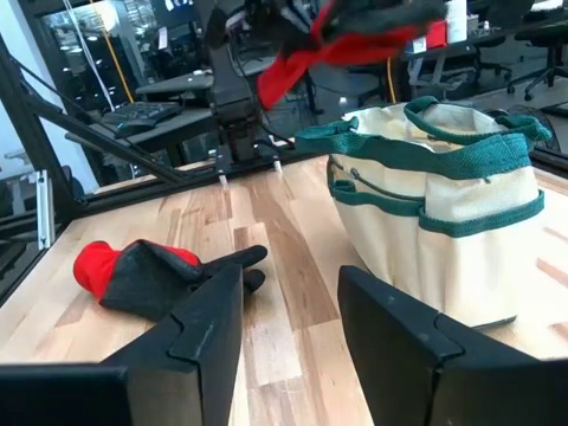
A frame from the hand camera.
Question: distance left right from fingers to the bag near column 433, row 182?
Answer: 9.6 cm to the right.

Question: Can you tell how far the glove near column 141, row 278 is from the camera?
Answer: Approx. 42.1 cm.

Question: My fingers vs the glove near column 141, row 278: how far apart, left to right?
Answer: 14.0 cm to the left.

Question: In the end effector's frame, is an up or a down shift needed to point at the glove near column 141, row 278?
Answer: Down.

